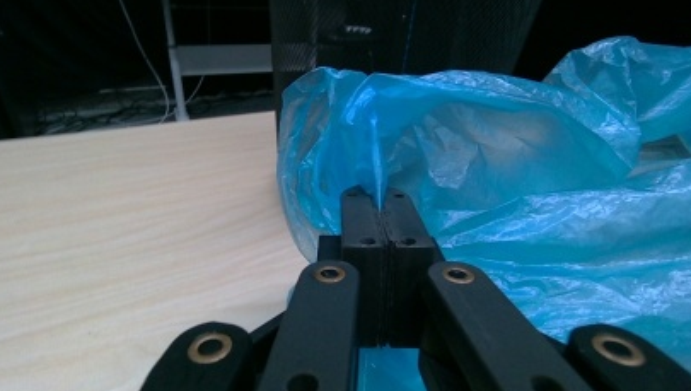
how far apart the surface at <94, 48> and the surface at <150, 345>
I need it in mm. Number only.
2161
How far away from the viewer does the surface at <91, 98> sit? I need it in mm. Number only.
1956
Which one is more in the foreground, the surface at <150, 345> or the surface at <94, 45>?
surface at <150, 345>
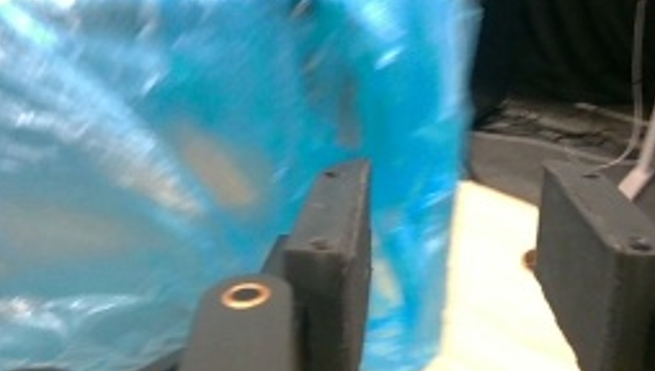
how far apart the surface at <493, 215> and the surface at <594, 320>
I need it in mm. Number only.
482
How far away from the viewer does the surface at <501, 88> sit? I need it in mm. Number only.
2281
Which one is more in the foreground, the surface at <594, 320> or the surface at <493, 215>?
surface at <594, 320>
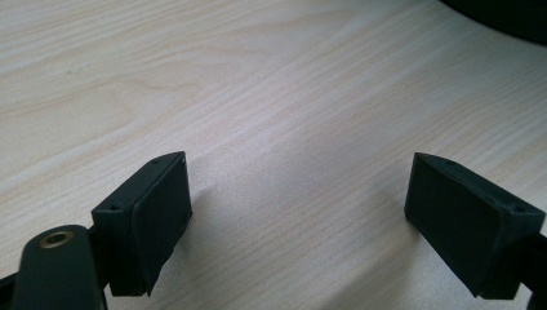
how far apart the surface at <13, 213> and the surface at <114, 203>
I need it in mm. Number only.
74
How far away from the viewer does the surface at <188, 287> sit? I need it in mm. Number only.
92
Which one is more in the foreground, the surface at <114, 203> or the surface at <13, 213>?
surface at <114, 203>
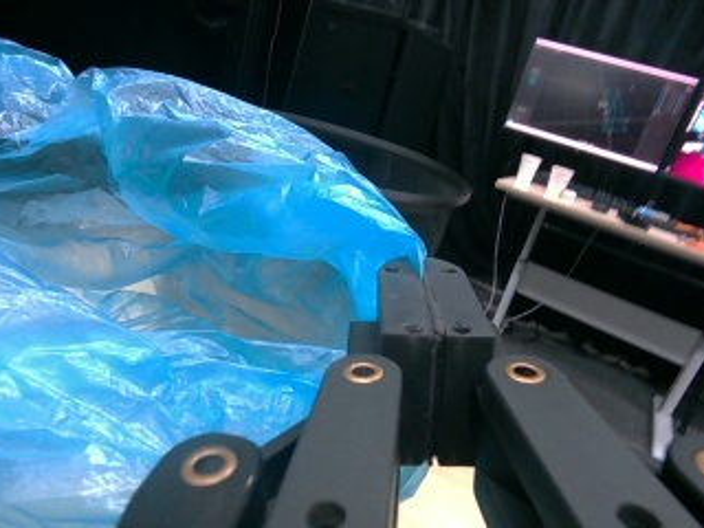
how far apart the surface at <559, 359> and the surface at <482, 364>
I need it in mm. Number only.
2319
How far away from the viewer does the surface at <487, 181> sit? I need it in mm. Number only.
2297
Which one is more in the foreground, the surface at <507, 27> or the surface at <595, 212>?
surface at <595, 212>
